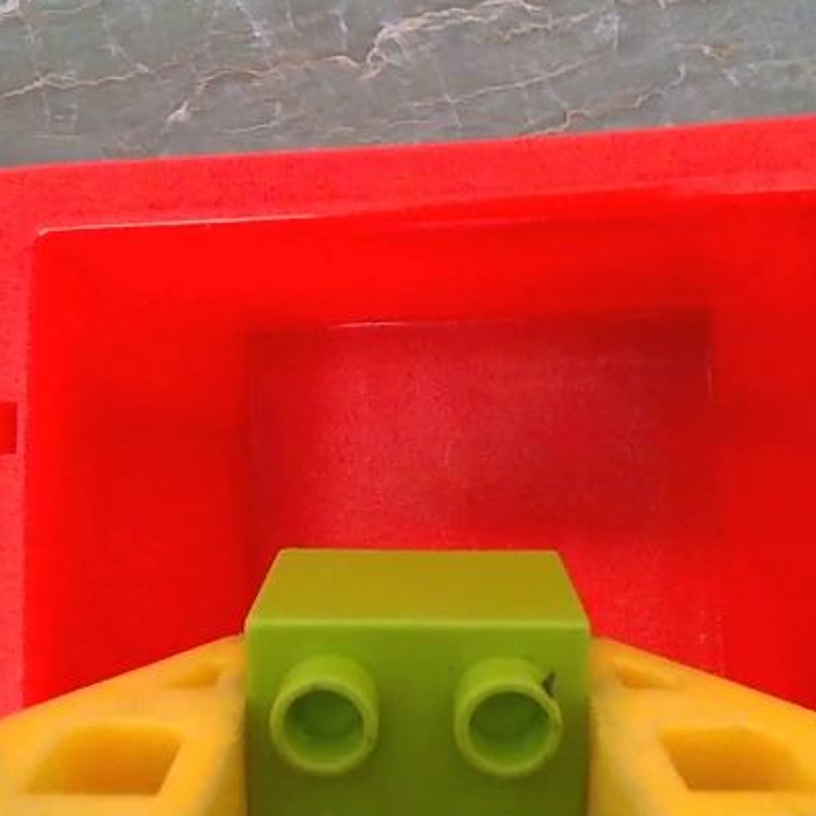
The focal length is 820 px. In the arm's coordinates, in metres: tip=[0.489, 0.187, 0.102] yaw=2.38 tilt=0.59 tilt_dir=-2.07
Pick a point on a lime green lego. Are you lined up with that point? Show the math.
Lime green lego: pixel (419, 710)
Going straight down, the gripper lands at: (425, 676)
Error right in the picture ≈ 0.003 m
Error up in the picture ≈ 0.001 m
Picture right, in the arm's axes = (cos(yaw), sin(yaw)) = (cos(2.38), sin(2.38)) = (-0.724, 0.690)
Picture up, in the arm's axes = (-sin(yaw), cos(yaw)) = (-0.690, -0.724)
Move = error right * picture right + error up * picture up = 0.003 * (-0.724, 0.690) + 0.001 * (-0.690, -0.724) = (-0.003, 0.001) m
New position = tip + move = (0.489, 0.187) + (-0.003, 0.001) = (0.486, 0.188) m
Distance to move = sqrt((-0.003)^2 + 0.001^2) = 0.003 m
Lined up (within 0.02 m)? 0.003 < 0.02, so yes
